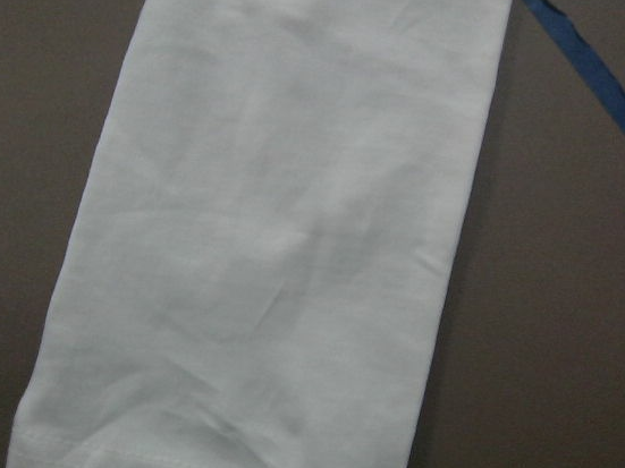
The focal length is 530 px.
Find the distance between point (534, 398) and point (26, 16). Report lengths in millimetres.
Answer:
216mm
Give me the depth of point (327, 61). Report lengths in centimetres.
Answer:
18.2cm
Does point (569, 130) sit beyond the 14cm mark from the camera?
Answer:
yep
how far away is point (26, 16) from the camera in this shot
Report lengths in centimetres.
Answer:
18.9cm
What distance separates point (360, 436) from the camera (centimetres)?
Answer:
15.8cm
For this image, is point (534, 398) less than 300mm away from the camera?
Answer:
yep
